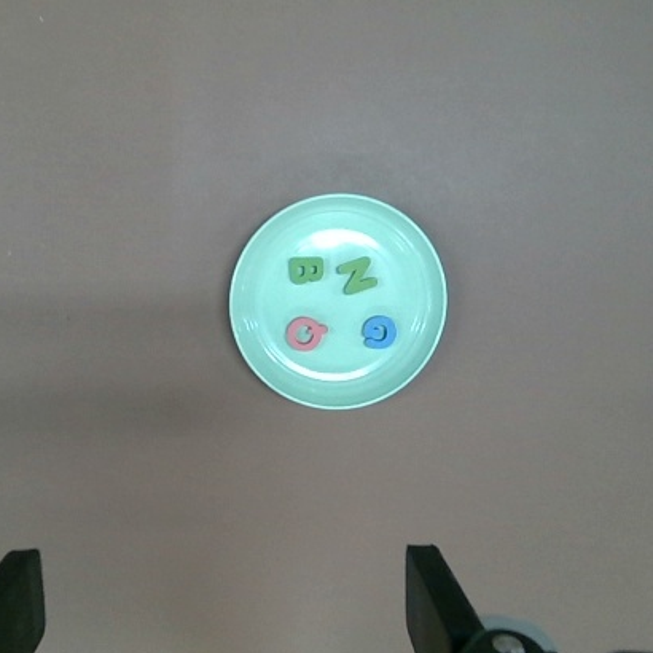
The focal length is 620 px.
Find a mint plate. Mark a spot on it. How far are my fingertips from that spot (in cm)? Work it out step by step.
Where the fingertips would meet: at (224, 558), depth ≈ 16.4 cm
Mint plate: at (341, 228), depth ≈ 57.0 cm
Forward = object depth - fingertip depth = 57.0 - 16.4 = 40.6 cm
Right of the fingertips ≈ 8.2 cm
Down from the fingertips ≈ -15.7 cm
Distance = √(forward² + right² + down²) = √(40.6² + 8.2² + (-15.7)²) = 44.3 cm
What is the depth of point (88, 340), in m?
0.59
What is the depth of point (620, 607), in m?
0.64
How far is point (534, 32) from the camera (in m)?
0.54
